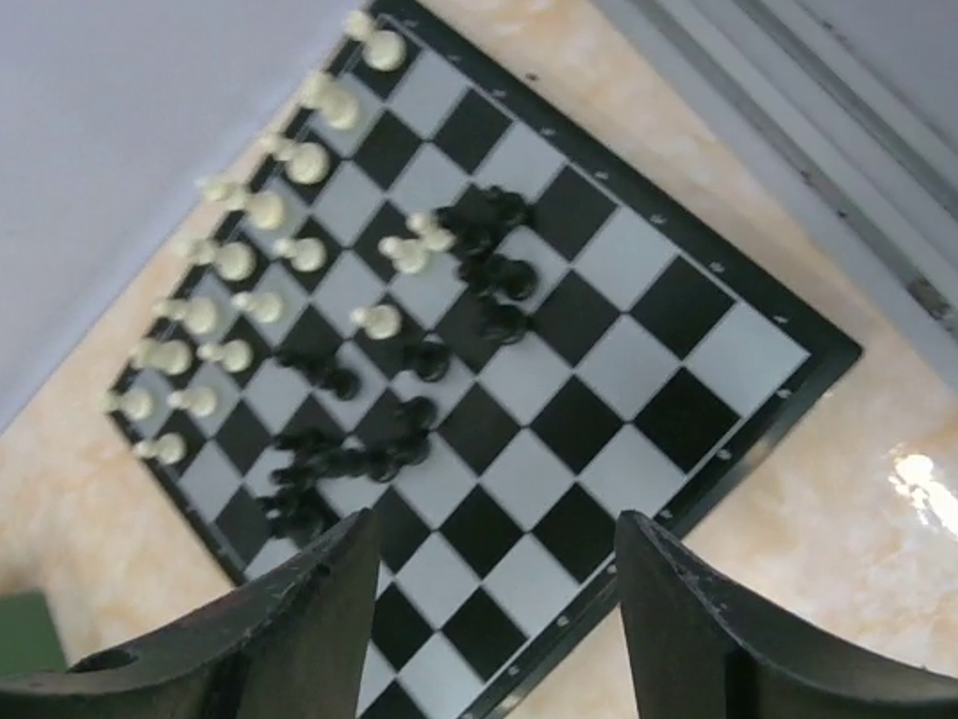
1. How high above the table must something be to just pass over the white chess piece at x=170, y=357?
22 mm
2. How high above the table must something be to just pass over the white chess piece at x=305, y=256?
34 mm
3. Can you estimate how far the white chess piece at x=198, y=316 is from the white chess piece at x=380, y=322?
114 mm
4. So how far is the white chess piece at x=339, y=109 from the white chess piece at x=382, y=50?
34 mm
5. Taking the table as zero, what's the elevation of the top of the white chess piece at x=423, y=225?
38 mm
